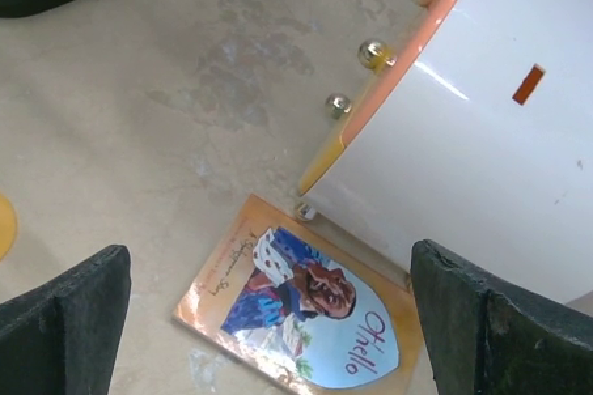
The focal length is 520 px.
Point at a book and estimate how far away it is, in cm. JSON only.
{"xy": [291, 305], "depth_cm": 43.3}
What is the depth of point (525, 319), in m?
0.085
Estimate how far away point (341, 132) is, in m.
0.310
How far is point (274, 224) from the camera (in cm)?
45.9
